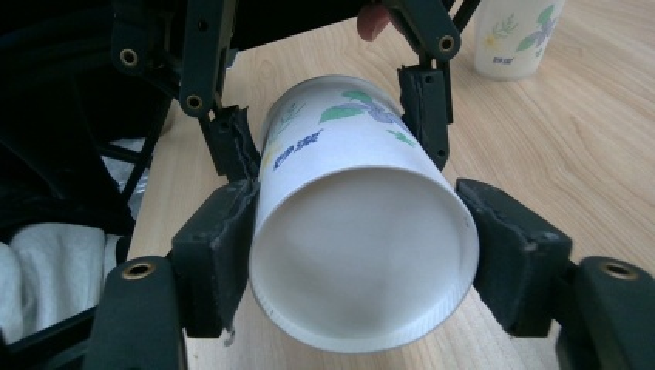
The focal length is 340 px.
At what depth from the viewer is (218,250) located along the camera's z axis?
6.6cm

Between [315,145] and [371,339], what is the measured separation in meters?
0.055

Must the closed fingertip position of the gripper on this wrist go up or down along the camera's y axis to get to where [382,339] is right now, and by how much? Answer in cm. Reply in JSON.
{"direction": "down", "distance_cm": 3.6}

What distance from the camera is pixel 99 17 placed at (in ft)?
0.902

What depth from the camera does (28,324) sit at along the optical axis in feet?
0.751

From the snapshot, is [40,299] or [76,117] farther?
[76,117]

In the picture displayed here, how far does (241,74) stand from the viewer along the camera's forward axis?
0.401 metres

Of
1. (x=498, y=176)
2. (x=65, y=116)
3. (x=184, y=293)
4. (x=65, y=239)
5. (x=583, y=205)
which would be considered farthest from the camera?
(x=65, y=116)

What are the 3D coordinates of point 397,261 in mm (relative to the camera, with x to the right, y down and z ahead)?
(16, 17, 74)

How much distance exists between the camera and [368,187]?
0.066 m

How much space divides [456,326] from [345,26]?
0.376 m

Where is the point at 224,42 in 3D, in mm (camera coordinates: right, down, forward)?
(-33, -46, 108)

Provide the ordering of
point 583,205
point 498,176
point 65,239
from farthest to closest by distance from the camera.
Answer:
point 65,239 → point 498,176 → point 583,205

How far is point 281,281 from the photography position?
0.246 feet

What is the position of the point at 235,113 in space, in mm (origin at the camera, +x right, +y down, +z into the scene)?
(-32, -25, 117)

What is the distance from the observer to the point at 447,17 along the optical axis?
0.107 metres

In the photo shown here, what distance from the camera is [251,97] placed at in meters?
0.364

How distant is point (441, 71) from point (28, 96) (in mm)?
381

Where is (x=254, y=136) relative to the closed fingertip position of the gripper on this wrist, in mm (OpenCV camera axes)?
(-77, -52, 206)

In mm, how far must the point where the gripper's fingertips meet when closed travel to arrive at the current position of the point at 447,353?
107

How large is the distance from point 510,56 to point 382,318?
0.270 meters

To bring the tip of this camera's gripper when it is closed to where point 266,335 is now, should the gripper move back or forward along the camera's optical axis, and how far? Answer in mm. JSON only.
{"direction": "forward", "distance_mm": 79}

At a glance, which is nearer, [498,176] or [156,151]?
[498,176]

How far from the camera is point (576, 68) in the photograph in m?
0.284

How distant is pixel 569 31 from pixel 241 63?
1.164 feet

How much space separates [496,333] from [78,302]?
11.35 inches

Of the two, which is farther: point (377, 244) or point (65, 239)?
point (65, 239)
